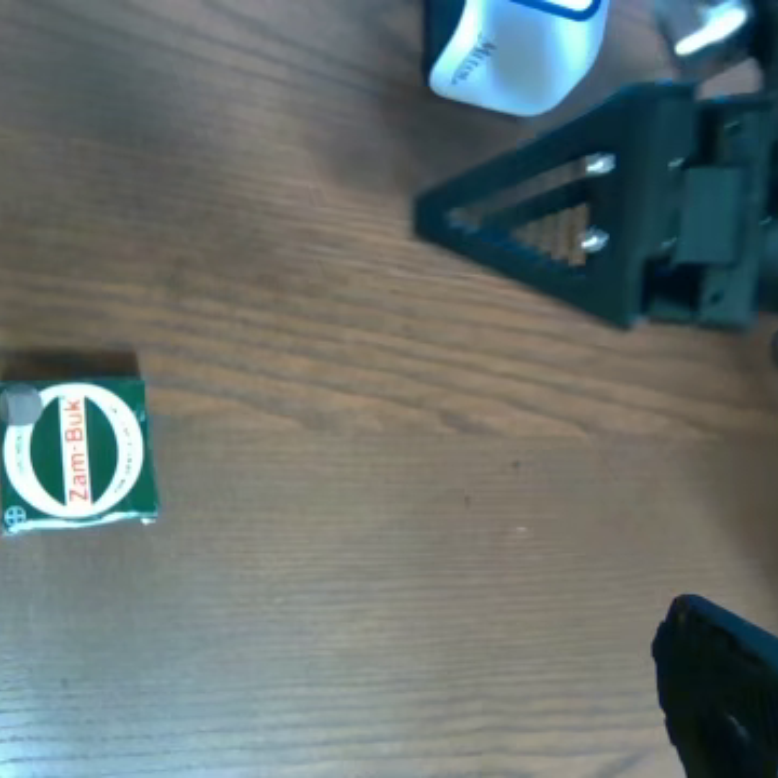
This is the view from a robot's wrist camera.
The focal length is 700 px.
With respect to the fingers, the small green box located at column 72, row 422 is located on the left.
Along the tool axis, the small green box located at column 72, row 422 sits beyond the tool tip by 19 centimeters.
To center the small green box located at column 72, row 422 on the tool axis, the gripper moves 10 centimeters left and 7 centimeters down.
